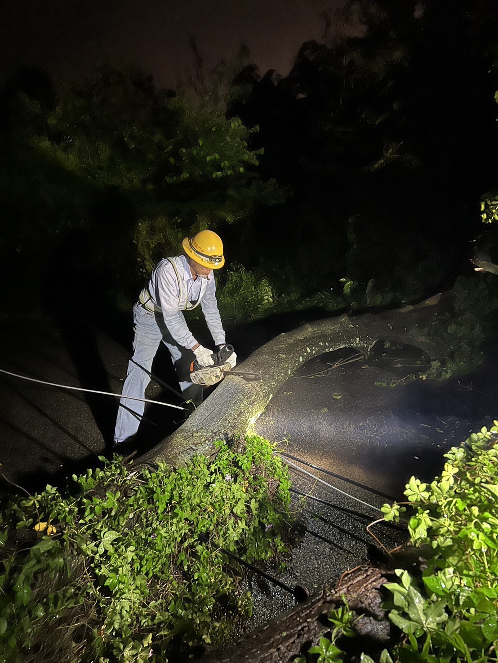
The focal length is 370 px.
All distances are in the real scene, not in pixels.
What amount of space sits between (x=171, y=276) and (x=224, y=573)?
2.59 meters

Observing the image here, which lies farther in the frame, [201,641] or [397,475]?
[397,475]

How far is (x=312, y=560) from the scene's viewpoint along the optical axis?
290cm

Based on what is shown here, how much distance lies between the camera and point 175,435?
3146 millimetres

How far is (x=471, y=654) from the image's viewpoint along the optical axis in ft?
4.56

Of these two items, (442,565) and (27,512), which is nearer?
(442,565)

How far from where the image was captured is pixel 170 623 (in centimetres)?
228

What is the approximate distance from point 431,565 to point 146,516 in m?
1.72

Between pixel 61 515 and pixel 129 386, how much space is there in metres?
2.16

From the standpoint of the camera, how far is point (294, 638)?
65.5 inches

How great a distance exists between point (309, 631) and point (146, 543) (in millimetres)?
1162

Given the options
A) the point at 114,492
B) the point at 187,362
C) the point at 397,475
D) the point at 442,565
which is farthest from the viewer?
the point at 187,362

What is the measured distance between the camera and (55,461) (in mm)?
4410

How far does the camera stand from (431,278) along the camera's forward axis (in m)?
7.87

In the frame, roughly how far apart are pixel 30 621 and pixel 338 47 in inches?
456

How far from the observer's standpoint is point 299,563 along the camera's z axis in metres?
2.88

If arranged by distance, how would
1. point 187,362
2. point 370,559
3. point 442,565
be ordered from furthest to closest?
point 187,362 > point 370,559 > point 442,565

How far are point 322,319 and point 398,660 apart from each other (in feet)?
14.0

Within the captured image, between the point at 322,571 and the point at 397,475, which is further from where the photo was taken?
the point at 397,475

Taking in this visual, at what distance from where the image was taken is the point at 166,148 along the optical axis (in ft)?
27.9

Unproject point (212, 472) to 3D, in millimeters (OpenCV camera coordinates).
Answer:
(-291, 1130, 2990)

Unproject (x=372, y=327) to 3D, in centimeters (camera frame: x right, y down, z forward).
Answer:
(184, -7, 556)

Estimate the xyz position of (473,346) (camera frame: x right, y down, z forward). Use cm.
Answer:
(322, 22, 533)
